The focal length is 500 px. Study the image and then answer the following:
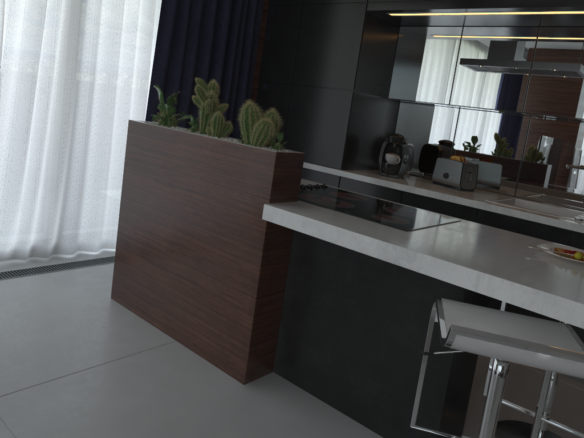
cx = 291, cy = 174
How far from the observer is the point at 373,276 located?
6.12 feet

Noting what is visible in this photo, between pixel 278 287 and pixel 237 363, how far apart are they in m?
0.35

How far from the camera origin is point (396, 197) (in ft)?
10.8

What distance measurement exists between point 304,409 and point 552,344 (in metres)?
1.02

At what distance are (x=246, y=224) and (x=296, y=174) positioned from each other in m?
0.29

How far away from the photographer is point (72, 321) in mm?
2386

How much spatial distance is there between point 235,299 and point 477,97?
2267mm

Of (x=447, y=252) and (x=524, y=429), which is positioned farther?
(x=524, y=429)

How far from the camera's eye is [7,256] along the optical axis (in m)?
2.97

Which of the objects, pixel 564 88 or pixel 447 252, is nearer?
pixel 447 252

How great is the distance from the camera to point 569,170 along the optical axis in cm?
325

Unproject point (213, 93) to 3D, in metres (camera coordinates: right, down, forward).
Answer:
(-0.36, -0.37, 2.31)

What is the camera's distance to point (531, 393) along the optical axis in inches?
91.6

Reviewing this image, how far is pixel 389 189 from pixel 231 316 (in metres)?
1.60

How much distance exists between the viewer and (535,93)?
126 inches

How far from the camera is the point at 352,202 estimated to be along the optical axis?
225 centimetres

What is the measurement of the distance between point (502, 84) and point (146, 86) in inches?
93.5

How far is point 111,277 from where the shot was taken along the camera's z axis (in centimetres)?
300

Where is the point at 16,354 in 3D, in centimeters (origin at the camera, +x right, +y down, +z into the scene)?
(-112, 73, 204)

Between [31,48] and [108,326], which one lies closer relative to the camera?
[108,326]

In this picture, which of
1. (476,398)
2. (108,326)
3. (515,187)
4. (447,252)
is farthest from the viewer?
(515,187)

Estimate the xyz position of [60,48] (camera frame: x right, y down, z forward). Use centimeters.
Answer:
(-139, -75, 301)

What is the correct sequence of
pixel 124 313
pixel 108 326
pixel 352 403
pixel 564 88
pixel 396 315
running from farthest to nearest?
pixel 564 88 → pixel 124 313 → pixel 108 326 → pixel 352 403 → pixel 396 315
